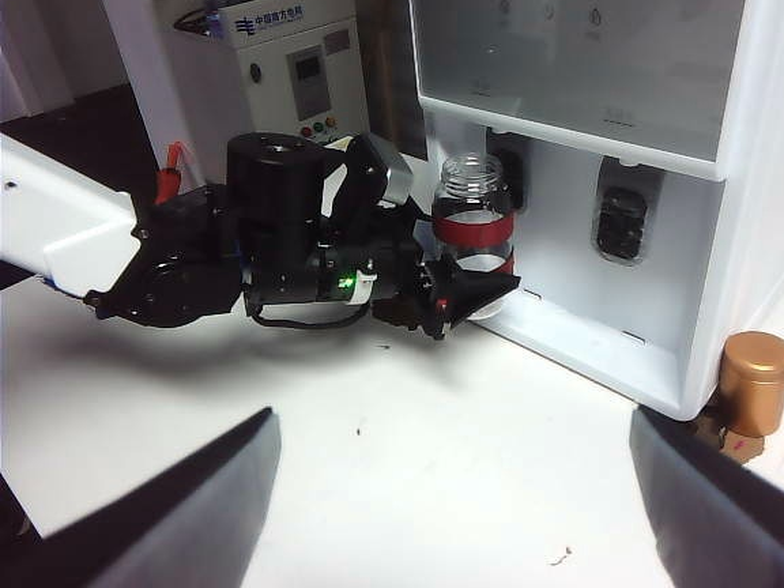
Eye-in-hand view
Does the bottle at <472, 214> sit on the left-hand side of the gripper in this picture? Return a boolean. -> False
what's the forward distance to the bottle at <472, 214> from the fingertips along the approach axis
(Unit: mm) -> Approx. 344 mm.
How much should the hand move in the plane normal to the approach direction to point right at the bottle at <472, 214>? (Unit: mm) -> Right by 24 mm / down by 127 mm.
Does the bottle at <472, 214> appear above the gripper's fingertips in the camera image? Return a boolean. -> True.
